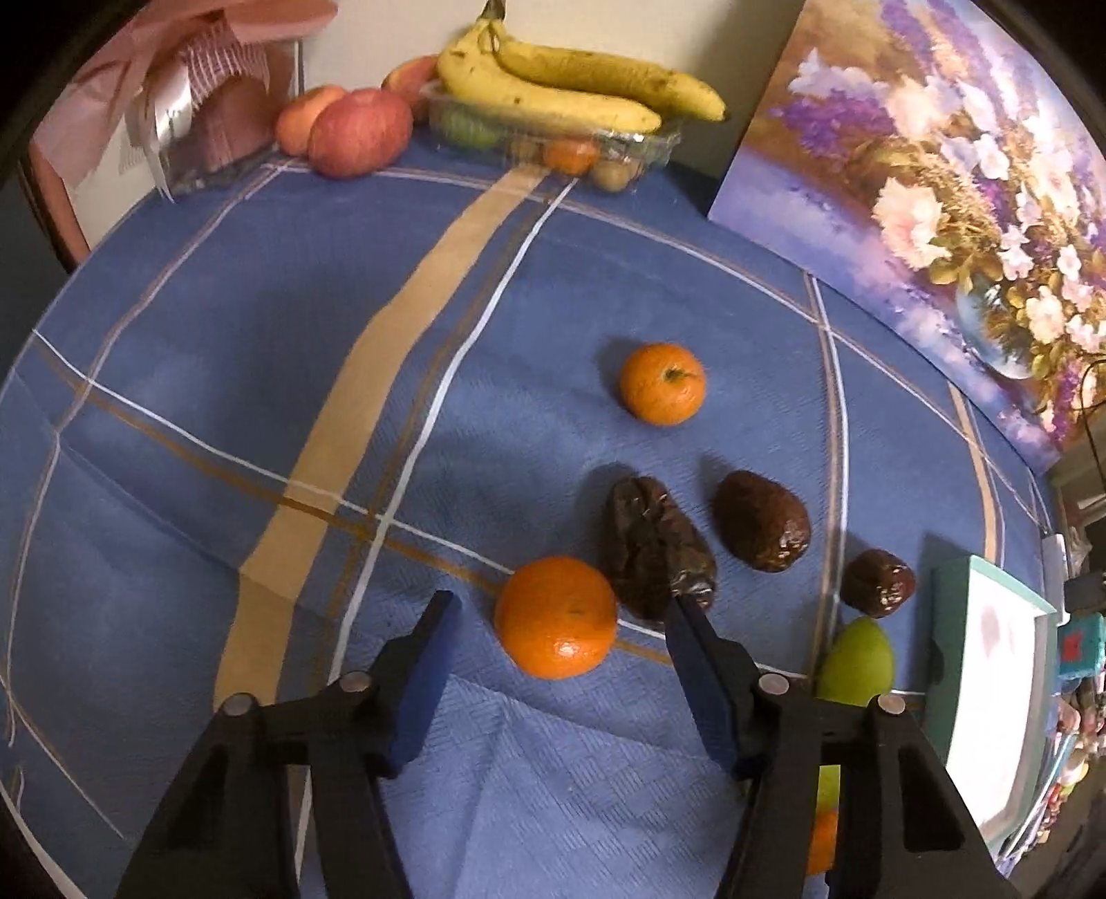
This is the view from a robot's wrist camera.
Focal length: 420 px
Input: To bring the orange at <554, 617> toward the green fruit at <858, 660>, should the gripper drag it leftward in the image?
Output: no
Input: Reading the image from right to left, which do you come to first, the orange at <554, 617> or the dark avocado?
Output: the dark avocado
Input: If the robot finishes with the green fruit at <858, 660> and moves on to the wrinkled dark fruit at <654, 545>, is its sideways motion in the image to the right or left?
Output: left
